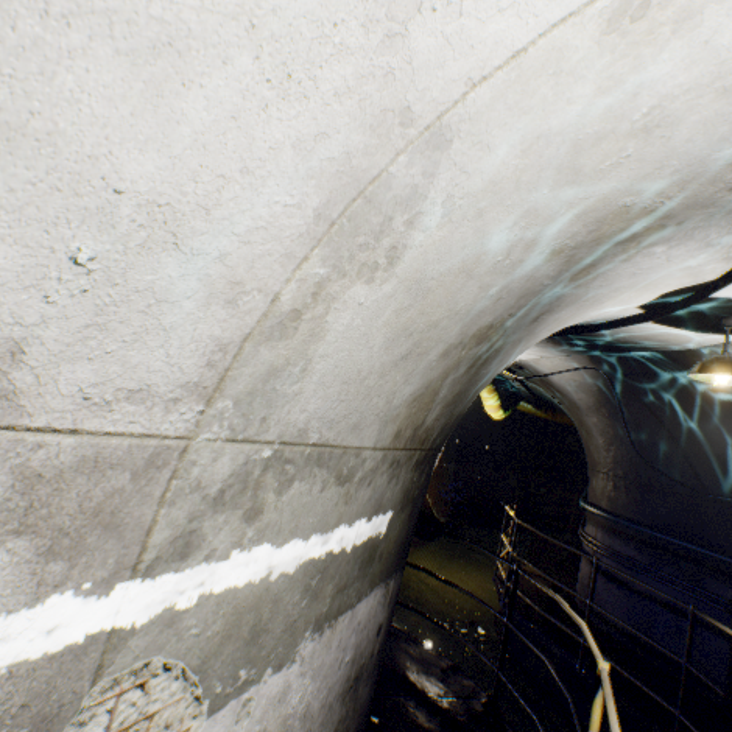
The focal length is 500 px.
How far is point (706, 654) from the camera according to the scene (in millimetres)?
5907

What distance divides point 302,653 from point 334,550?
0.46 m

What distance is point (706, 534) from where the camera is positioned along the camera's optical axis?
20.2 feet

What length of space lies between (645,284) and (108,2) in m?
3.54

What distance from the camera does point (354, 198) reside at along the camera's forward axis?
1.27m

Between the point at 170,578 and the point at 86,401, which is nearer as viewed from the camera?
the point at 86,401

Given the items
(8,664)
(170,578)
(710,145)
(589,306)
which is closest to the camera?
(8,664)

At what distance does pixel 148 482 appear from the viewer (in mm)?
1305

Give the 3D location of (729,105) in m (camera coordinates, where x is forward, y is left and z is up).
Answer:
(1.58, -1.25, 0.90)

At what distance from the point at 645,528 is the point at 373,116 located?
7552 mm

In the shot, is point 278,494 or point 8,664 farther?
point 278,494

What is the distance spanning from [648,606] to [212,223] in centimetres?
793

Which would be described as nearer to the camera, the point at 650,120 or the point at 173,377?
the point at 173,377

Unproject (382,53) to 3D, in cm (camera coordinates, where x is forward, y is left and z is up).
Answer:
(99, -4, 64)

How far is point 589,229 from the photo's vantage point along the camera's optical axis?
2200mm

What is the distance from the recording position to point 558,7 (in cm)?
108

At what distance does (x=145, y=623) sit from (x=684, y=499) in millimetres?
7070

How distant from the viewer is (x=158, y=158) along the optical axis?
0.88m

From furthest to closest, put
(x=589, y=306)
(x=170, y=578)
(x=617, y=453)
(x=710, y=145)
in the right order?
(x=617, y=453), (x=589, y=306), (x=710, y=145), (x=170, y=578)

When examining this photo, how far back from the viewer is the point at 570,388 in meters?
7.99

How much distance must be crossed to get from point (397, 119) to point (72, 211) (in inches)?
28.2

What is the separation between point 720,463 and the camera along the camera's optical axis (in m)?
5.90

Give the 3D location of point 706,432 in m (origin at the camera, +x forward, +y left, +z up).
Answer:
(5.94, -4.23, -0.81)
